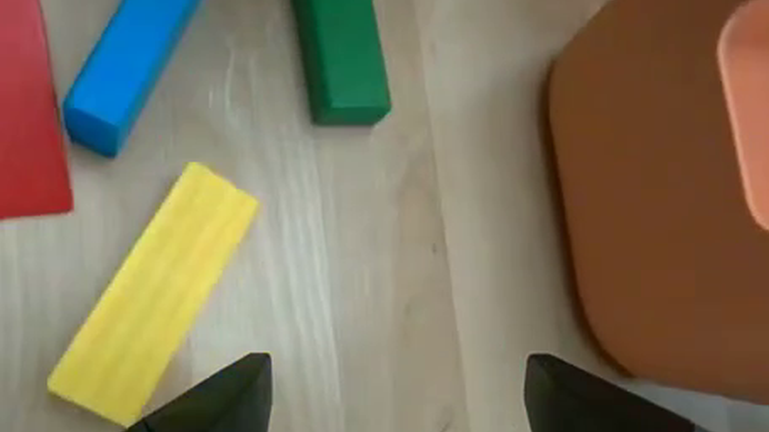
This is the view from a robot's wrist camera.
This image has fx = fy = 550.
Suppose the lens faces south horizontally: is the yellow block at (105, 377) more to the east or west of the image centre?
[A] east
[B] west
[A]
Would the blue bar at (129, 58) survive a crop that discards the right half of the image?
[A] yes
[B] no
[A]
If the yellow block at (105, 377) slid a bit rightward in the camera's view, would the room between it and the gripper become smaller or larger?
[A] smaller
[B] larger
[A]
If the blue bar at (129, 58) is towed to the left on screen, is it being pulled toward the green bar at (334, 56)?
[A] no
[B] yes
[A]
